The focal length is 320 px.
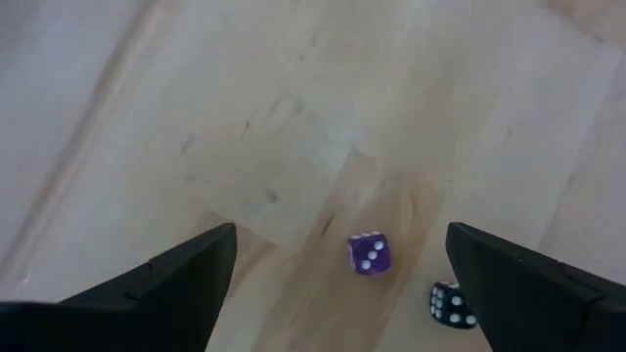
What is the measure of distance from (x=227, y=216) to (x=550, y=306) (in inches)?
4.07

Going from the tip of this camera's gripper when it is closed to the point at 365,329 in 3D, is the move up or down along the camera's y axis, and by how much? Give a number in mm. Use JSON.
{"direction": "down", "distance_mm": 40}

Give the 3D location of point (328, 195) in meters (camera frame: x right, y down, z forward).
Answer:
(0.005, 0.006, 0.127)

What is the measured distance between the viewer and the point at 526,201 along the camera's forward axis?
12.9 centimetres

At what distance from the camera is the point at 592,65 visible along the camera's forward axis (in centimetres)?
13.4

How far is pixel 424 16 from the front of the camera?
13.2 cm

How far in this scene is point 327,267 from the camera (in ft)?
0.410

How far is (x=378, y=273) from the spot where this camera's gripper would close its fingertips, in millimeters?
28

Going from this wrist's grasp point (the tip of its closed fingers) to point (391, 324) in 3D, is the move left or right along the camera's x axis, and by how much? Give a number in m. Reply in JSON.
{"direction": "right", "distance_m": 0.020}

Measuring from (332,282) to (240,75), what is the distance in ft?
0.296

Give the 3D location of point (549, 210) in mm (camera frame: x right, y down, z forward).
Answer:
(96, 13, 130)

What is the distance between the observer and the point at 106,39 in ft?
0.414

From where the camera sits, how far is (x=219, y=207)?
4.91 inches

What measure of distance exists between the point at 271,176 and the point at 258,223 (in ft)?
0.063

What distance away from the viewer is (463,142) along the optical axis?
0.130 meters

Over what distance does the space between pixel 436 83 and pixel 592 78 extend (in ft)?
0.222

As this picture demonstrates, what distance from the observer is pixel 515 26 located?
0.438 feet

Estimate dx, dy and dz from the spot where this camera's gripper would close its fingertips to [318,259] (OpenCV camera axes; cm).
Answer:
(-0.9, 1.3, 1.6)

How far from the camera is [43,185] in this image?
0.401 ft

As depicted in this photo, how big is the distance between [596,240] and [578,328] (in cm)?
9.6

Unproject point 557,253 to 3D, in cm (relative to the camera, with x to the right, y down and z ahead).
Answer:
(9.9, 3.1, 12.9)

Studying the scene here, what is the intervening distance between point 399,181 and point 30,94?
151 millimetres
